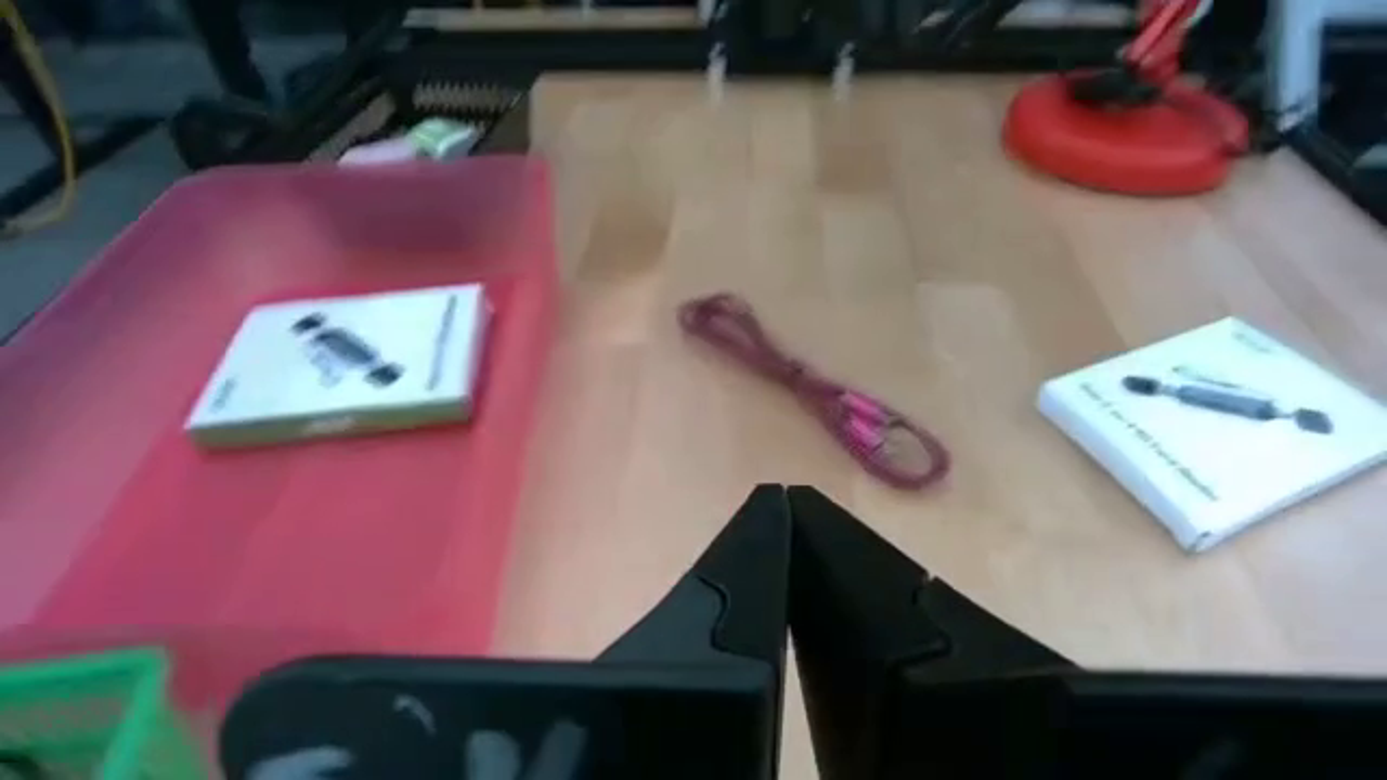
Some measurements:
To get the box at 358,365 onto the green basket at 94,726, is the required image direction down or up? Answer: down
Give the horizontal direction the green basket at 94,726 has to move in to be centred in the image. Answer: right
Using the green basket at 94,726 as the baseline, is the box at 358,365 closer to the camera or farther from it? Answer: farther
